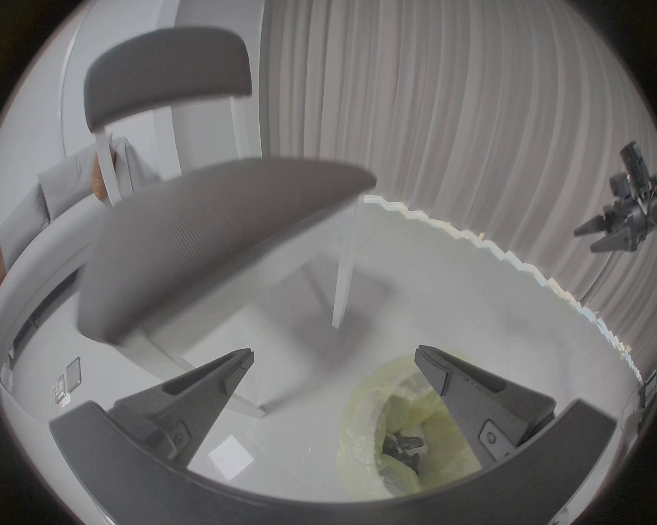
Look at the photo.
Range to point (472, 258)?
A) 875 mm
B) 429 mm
A) 875 mm
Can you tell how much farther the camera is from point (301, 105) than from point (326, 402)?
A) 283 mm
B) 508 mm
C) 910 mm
C) 910 mm
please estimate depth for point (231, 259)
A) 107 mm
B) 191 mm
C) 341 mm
A) 107 mm
